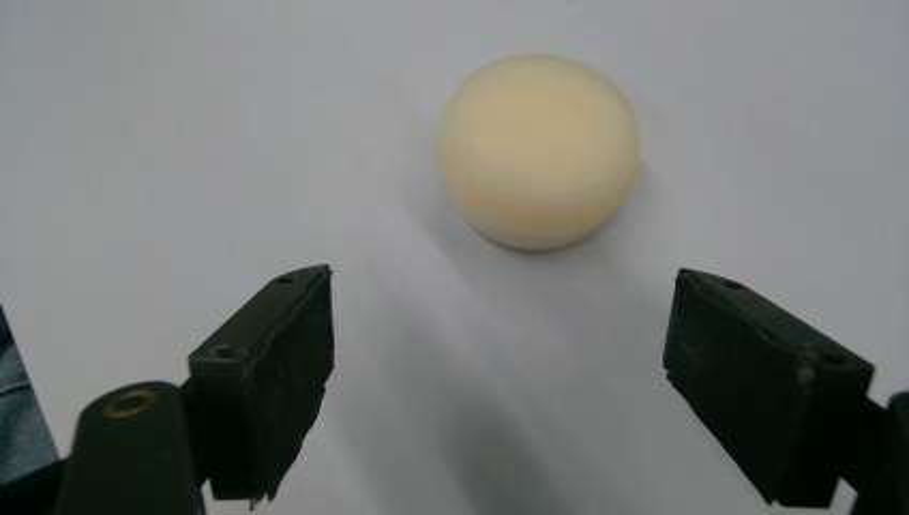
Q: Does the width of the round cream soap exceed 5.4 in? Format: JSON
A: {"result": false}
